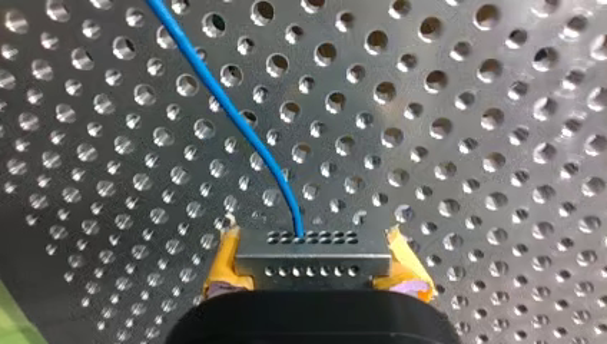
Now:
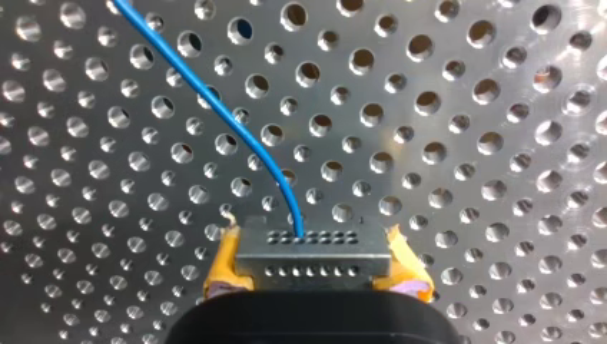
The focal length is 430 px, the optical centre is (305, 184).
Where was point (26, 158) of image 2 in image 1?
[18, 141]
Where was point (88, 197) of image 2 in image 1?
[77, 177]
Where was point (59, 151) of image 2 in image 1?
[49, 135]
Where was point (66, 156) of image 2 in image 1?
[56, 140]
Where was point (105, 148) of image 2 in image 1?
[92, 132]
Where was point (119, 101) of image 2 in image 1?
[105, 89]
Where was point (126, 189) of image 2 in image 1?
[113, 171]
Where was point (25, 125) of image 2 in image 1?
[16, 111]
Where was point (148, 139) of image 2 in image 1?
[132, 125]
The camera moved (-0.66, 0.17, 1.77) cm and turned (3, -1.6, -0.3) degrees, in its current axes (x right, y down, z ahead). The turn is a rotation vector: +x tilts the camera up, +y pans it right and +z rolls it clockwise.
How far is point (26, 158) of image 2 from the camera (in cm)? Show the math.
In image 1: (18, 141)
Lens distortion: small
Corrected for the turn = (18, 141) rotated by (-3, 1.6, 0.3) degrees = (36, 163)
Disparity in x = 36 - 26 = 10 px
Pixels from centre = 36 - 305 = -269 px
Depth = (focal length * move right - pixels from centre * move ahead) / disparity = (430 * (-0.66) - (-269) * 1.77) / 10 = (-283.8 - (-476.13)) / 10 = 192.33 / 10 = 19.2 cm
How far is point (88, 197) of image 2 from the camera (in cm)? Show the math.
In image 1: (77, 177)
Lens distortion: small
Corrected for the turn = (77, 177) rotated by (-3, 1.6, 0.3) degrees = (92, 198)
Disparity in x = 92 - 88 = 4 px, too small to triangulate
Estimated depth: about 19.8 cm
